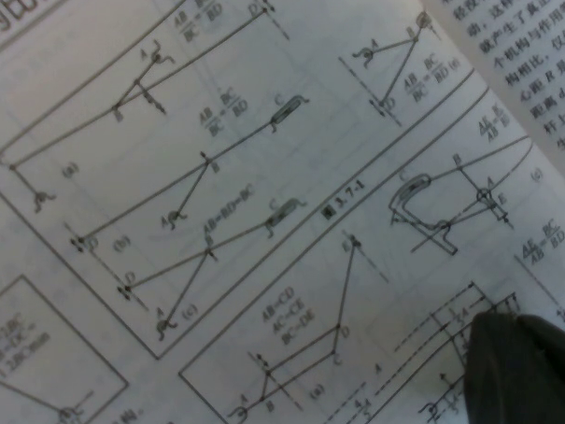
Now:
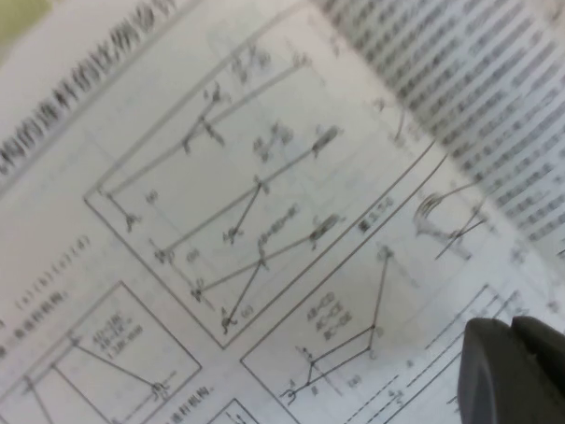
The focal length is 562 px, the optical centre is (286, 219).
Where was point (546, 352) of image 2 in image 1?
on the gripper
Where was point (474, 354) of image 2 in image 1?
on the gripper
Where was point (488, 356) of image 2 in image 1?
on the gripper
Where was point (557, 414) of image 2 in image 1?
on the gripper
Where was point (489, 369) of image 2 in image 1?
on the gripper
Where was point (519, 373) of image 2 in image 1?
on the gripper
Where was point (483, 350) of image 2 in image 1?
on the gripper
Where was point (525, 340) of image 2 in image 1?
on the gripper
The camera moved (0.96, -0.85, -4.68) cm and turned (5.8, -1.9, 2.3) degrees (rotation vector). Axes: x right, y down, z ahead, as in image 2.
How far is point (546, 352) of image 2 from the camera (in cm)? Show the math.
Same point in image 1: it moves with the camera, so can't triangulate
Estimated depth ~ 9.4 cm
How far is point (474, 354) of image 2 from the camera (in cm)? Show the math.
Same point in image 1: it moves with the camera, so can't triangulate
Estimated depth ~ 10.6 cm
